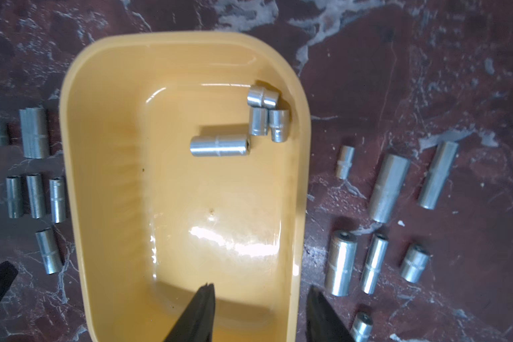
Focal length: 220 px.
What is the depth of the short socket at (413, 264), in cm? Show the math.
True size ≈ 2.7 cm
Edges: (406, 280), (421, 247)
Size in pixels = √((421 − 406)² + (280 − 247)²) = 36 px
Depth = focal length × true size / size in pixels = 220 × 2.7 / 36 = 16.5 cm
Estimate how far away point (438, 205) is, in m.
0.175
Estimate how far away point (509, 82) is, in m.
0.151
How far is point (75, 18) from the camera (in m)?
0.208
